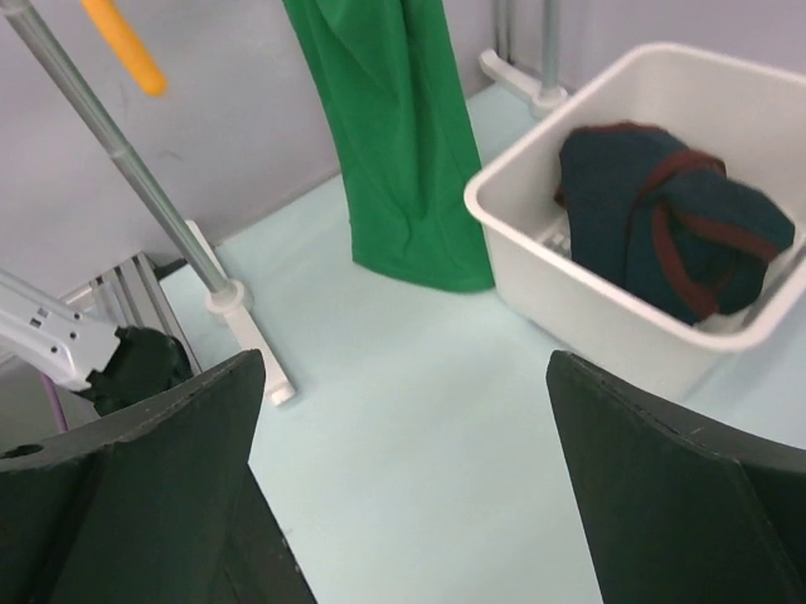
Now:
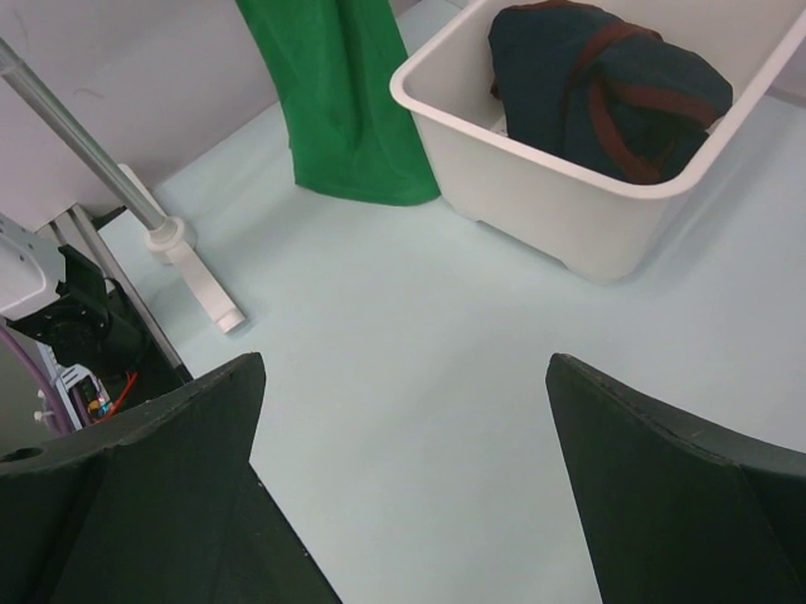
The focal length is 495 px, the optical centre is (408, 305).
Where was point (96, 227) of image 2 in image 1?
[158, 277]
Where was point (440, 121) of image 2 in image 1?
[507, 236]
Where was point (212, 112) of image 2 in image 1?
[278, 177]
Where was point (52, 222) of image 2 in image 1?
[117, 267]
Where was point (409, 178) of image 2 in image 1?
[466, 268]
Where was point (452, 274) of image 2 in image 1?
[501, 372]
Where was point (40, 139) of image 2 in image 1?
[121, 194]
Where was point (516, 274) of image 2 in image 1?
hidden
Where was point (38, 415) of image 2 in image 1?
hidden
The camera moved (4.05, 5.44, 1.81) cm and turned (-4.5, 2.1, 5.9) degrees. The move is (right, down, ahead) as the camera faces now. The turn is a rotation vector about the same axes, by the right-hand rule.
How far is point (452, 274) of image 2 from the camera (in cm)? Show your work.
Same point in image 1: (501, 372)
Lens distortion: small
Corrected for the turn = (501, 372) rotated by (4.5, -2.1, -5.9) degrees = (486, 324)
Parallax in y = 324 - 274 = 50 px
Pixels from centre = 324 - 305 = 19 px
Depth = (focal length * move down - pixels from centre * move ahead) / parallax = (495 * 5.44 - 19 * 1.81) / 50 = (2692.8 - 34.39) / 50 = 2658.41 / 50 = 53.2 cm
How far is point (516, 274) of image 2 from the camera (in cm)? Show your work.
Same point in image 1: hidden, so can't triangulate
Estimated depth ~ 51.9 cm
